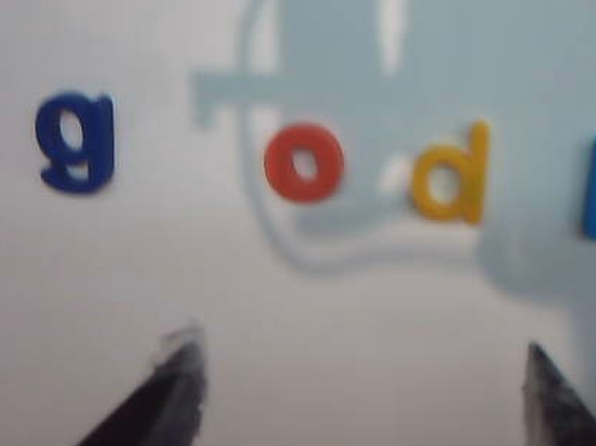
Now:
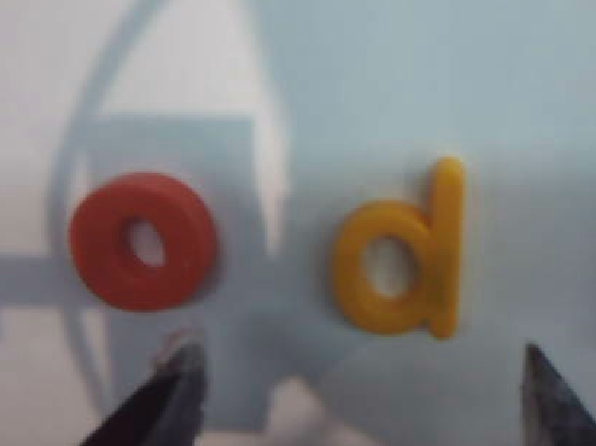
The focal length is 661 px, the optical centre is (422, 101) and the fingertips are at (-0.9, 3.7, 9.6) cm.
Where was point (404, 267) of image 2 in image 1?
[453, 183]
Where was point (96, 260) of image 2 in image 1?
[277, 171]
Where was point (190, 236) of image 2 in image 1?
[331, 160]
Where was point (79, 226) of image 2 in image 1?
[270, 151]
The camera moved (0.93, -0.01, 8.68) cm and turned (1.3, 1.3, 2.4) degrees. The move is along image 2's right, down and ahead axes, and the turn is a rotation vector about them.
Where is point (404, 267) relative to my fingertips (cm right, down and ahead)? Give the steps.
In image 1: (453, 183)
Lens distortion: small
With the camera's turn undone = (453, 183) rotated by (-1.3, -1.3, -2.4) degrees = (442, 197)
Disparity in y = 197 - 267 = -70 px
Pixels from centre = 197 - 101 = 96 px
Depth = (focal length * move down - pixels from centre * move ahead) / disparity = (661 * (-0.01) - 96 * 8.68) / (-70) = (-6.61 - 833.28) / (-70) = -839.89 / (-70) = 12.0 cm
Right of the camera = (x - centre x) * depth / focal length = (404 - 422) * 12.0 / 661 = -0.3 cm
Down from the camera = (y - centre y) * depth / focal length = (267 - 101) * 12.0 / 661 = 3.0 cm
From the fingertips = (right, down, depth) - fingertips = (-0.3, 3.0, 12.0) - (-0.9, 3.7, 9.6) = (0.6, -0.7, 2.4) cm
Between the fingers? no
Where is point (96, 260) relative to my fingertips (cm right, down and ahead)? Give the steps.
In image 1: (277, 171)
Lens distortion: small
With the camera's turn undone = (277, 171) rotated by (-1.3, -1.3, -2.4) degrees = (264, 193)
Disparity in x = 264 - 96 = 168 px
Pixels from centre = 264 - 422 = -158 px
Depth = (focal length * move right - pixels from centre * move ahead) / disparity = (661 * 0.93 - (-158) * 8.68) / 168 = (614.73 - (-1371.44)) / 168 = 1986.17 / 168 = 11.8 cm
Right of the camera = (x - centre x) * depth / focal length = (96 - 422) * 11.8 / 661 = -5.8 cm
Down from the camera = (y - centre y) * depth / focal length = (260 - 101) * 11.8 / 661 = 2.8 cm
From the fingertips = (right, down, depth) - fingertips = (-5.8, 2.8, 11.8) - (-0.9, 3.7, 9.6) = (-4.9, -0.9, 2.2) cm
Between the fingers? no
